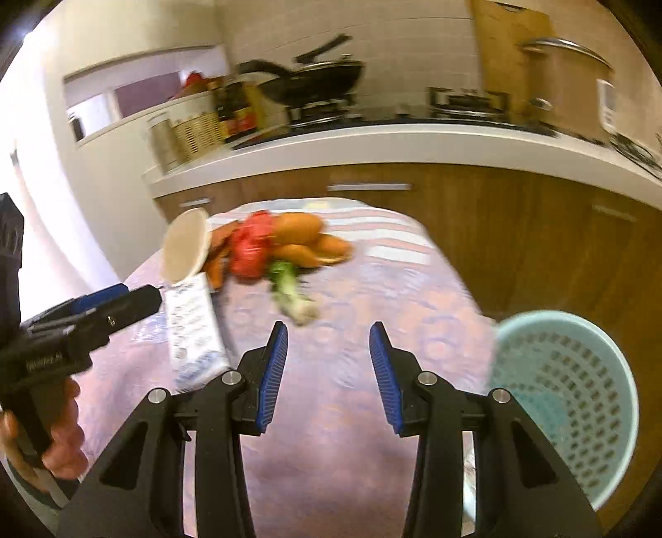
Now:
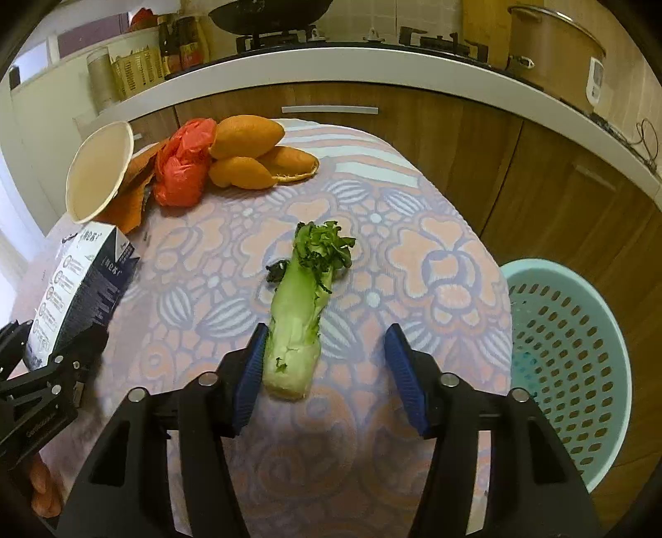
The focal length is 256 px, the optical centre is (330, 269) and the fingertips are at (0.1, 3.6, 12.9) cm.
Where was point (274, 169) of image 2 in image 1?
[319, 252]
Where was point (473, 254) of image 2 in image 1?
[462, 318]
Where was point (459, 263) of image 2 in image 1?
[448, 325]
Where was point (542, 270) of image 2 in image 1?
[554, 320]
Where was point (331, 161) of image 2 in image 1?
[363, 244]
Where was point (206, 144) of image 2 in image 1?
[269, 233]
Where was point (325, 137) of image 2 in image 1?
[360, 220]
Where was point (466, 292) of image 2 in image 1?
[450, 348]
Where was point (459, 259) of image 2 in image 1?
[449, 322]
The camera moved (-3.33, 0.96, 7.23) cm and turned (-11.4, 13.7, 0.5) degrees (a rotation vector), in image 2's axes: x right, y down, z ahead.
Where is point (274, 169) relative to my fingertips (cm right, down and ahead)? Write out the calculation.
Same point in image 1: (319, 252)
Lens distortion: too large to triangulate
Estimated depth ≈ 19.9 cm
Right of the camera ≈ -4.7 cm
Down from the camera ≈ -8.4 cm
From the fingertips = (right, down, depth) - fingertips = (-4.7, -8.4, 19.9) - (0.1, 3.6, 12.9) = (-4.8, -12.0, 7.0) cm
Between the fingers? no
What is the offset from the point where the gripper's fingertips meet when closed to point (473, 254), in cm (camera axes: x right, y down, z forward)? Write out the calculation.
Same point in image 1: (462, 318)
Lens distortion: large, but it mostly cancels out here
With the camera's turn undone = (462, 318) rotated by (11.4, -13.7, -0.5) degrees = (390, 264)
Shift in x = 390 - 473 = -83 px
Pixels from centre = 390 - 330 = 60 px
Depth = (focal length × move right - pixels from centre × move ahead) / shift = (256 × (-3.33) - 60 × 7.23) / (-83) = (-852.48 - 433.8) / (-83) = -1286.28 / (-83) = 15.5 cm
Right of the camera ≈ 9.8 cm
Down from the camera ≈ -1.0 cm
From the fingertips = (right, down, depth) - fingertips = (9.8, -1.0, 15.5) - (0.1, 3.6, 12.9) = (9.7, -4.6, 2.6) cm
Between the fingers? no
